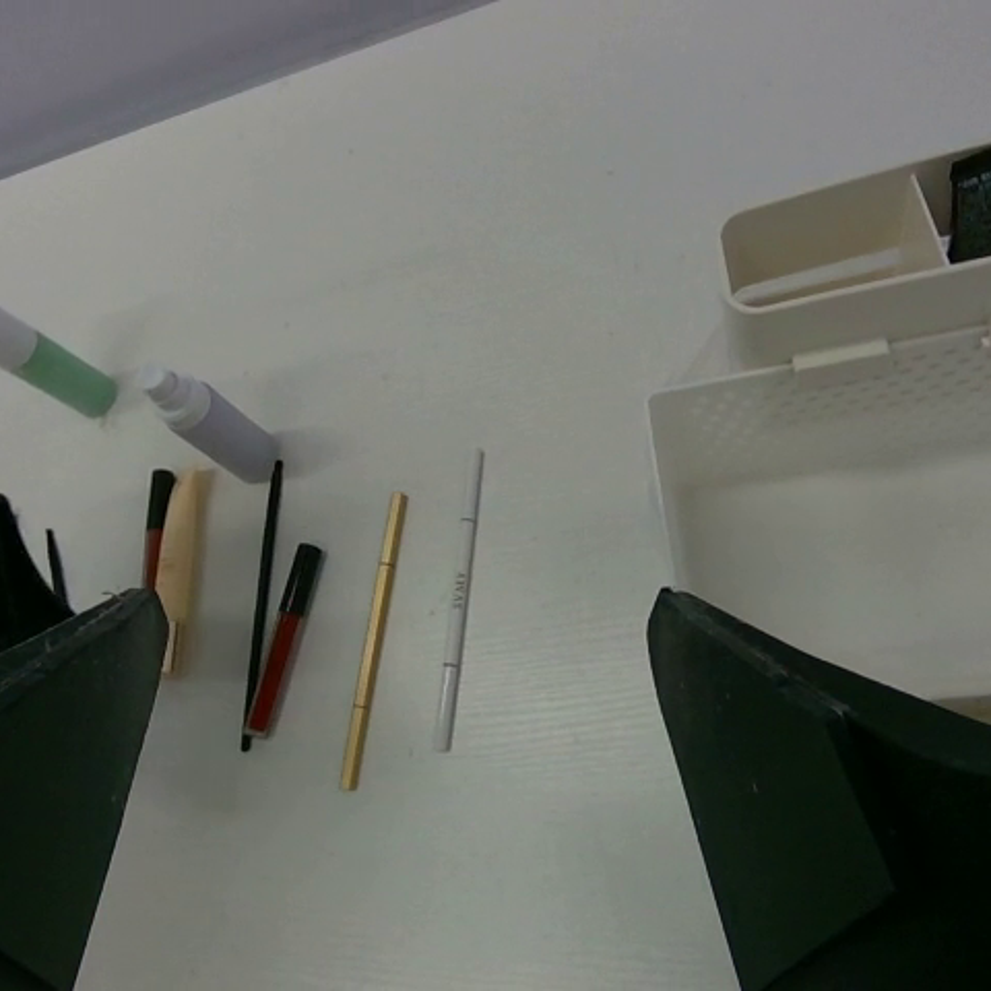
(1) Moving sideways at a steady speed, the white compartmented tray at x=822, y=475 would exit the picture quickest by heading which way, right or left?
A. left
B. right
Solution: B
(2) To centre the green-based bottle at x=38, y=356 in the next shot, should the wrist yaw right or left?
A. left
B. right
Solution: A
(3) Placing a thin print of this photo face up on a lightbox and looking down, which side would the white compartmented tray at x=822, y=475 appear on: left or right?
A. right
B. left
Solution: A
